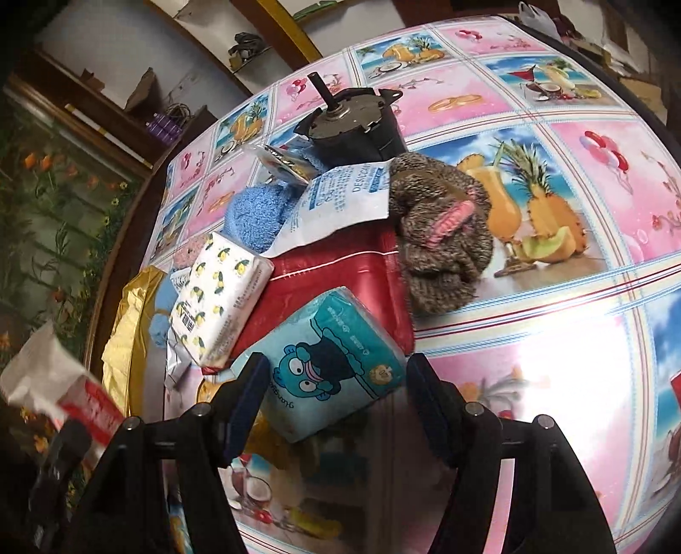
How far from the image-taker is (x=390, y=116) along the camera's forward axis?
0.132 metres

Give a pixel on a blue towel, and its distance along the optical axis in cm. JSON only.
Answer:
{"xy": [256, 213], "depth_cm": 17.1}

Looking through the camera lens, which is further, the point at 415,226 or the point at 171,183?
the point at 171,183

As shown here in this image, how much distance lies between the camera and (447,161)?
0.517 ft

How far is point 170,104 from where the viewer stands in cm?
112.8

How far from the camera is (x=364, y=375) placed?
11.0 centimetres

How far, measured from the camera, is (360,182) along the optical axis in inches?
4.58

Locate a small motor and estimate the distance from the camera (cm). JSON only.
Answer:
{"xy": [353, 128], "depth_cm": 12.7}

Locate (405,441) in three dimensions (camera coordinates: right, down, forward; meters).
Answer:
(0.033, 0.075, 0.111)

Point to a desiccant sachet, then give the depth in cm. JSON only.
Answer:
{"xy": [341, 196], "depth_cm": 11.7}

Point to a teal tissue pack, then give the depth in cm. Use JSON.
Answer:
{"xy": [332, 367], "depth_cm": 11.1}

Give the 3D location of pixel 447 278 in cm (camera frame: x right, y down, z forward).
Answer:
(4.6, -0.4, 10.3)

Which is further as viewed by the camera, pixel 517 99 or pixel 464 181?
pixel 517 99

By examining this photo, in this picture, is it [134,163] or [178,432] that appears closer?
[178,432]

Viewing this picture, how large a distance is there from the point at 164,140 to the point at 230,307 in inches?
60.69

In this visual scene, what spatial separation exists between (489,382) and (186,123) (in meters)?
1.756

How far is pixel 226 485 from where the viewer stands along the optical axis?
0.479ft

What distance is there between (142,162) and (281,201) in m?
1.532

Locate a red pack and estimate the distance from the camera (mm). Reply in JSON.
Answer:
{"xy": [324, 277], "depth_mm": 137}

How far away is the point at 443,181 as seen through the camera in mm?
110

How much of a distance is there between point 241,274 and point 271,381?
0.060m

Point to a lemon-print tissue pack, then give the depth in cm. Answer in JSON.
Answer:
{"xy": [221, 298], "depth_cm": 13.7}

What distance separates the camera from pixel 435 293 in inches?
4.12
